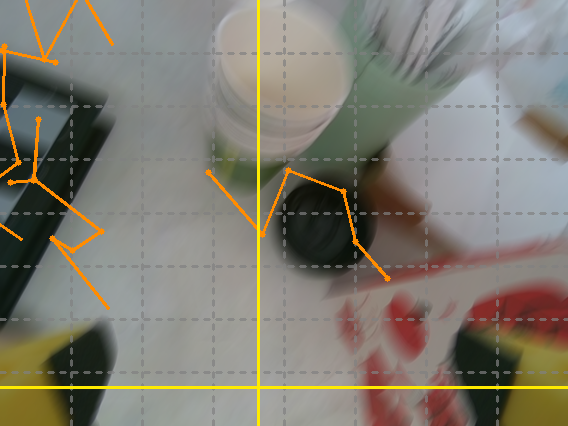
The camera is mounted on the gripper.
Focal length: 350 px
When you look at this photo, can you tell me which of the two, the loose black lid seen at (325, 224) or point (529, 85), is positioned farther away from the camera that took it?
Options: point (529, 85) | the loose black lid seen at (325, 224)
point (529, 85)
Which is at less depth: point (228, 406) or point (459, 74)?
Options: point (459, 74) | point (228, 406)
point (459, 74)
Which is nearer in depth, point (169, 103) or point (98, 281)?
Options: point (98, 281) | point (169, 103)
point (98, 281)
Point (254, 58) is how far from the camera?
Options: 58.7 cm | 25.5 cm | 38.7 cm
25.5 cm
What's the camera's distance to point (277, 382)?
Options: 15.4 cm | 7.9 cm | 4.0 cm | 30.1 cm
30.1 cm
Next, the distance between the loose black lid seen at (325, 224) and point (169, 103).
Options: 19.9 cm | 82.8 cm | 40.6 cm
19.9 cm
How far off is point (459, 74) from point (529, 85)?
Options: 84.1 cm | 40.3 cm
40.3 cm
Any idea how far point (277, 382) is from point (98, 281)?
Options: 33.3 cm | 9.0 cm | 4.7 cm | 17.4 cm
17.4 cm
